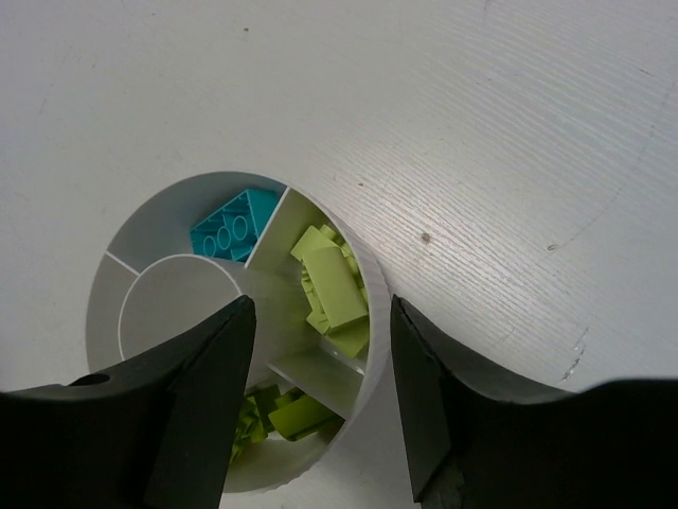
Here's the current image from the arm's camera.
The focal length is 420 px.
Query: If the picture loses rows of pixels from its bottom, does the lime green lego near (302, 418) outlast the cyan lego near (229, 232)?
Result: no
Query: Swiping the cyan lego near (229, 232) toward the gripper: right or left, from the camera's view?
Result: right
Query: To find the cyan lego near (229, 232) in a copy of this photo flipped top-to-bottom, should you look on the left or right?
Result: left
